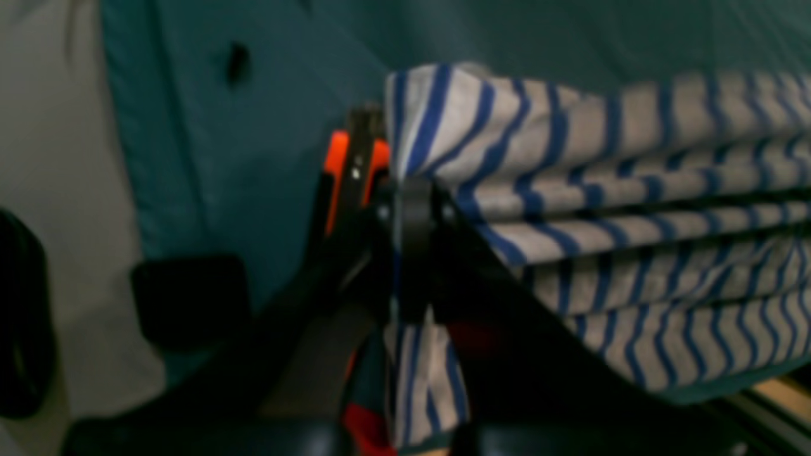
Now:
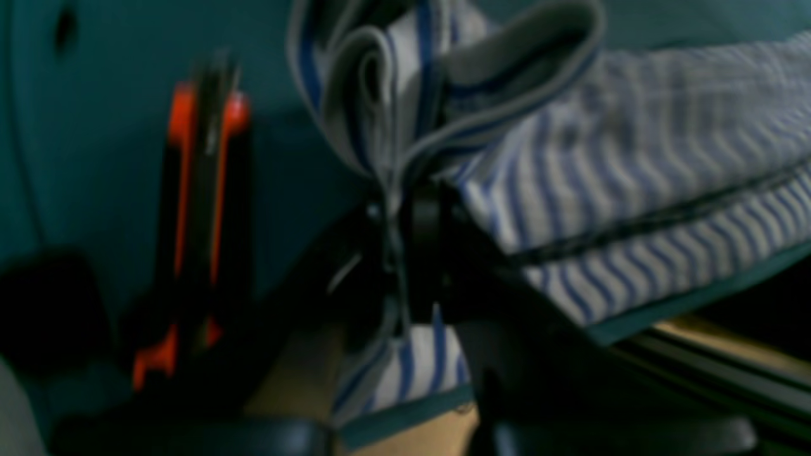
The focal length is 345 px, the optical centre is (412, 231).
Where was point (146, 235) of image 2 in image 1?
[289, 250]
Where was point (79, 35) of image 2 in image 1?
[256, 69]
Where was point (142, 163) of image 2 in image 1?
[294, 187]
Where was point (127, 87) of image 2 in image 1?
[290, 119]
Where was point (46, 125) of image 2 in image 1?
[221, 146]
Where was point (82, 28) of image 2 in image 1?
[259, 62]
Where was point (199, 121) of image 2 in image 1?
[349, 158]
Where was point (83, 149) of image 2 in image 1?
[248, 171]
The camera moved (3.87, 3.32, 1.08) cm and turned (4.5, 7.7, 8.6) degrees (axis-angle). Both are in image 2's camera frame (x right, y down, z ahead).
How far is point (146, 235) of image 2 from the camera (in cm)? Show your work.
Match in image 1: (289, 250)
Lens distortion: small
With the camera's turn undone = (289, 250) rotated by (-4.5, -7.7, -8.6) degrees = (239, 302)
Shift in x = 239 - 146 = 93 px
Pixels from centre = 239 - 412 = -173 px
Depth = (focal length · move right - pixels from centre · move ahead) / shift = (345 · 3.87 - (-173) · 1.08) / 93 = (1335.15 - (-186.84)) / 93 = 1521.99 / 93 = 16.4 cm
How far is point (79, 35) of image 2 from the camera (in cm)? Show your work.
Match in image 1: (256, 69)
Lens distortion: too large to triangulate
Estimated depth ≈ 14.5 cm
